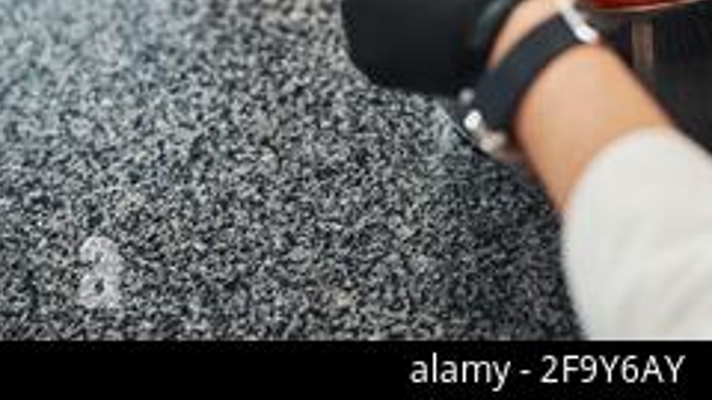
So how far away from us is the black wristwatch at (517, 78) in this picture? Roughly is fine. 91 cm
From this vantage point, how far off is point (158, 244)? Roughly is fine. 108 cm
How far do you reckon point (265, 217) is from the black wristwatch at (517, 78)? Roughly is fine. 24 cm
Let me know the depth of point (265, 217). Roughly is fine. 110 cm
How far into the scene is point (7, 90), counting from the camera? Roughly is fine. 118 cm
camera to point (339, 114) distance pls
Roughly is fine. 116 cm
